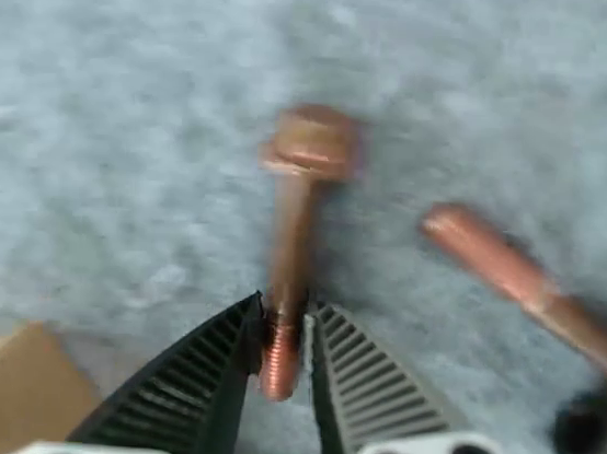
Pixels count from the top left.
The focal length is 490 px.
> Okay, the copper bolt at (295,220) versus pixel (272,416): which one's closer to the camera?
copper bolt at (295,220)
> the depth at pixel (350,293) in inches? Number only.
4.6
> Distance from camera to pixel (519,201) minus distance to pixel (195,443): what is it in inches? Number only.
1.0
> What's the depth of pixel (547,228) in this frame in inches? Number only.
4.3
